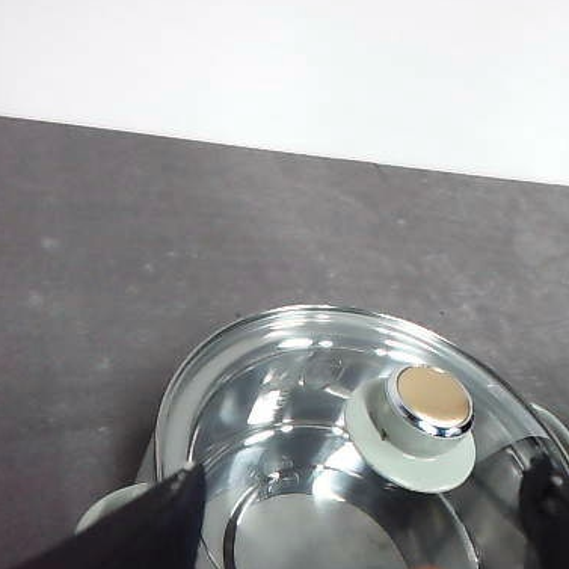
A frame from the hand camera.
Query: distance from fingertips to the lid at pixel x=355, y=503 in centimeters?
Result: 33.6
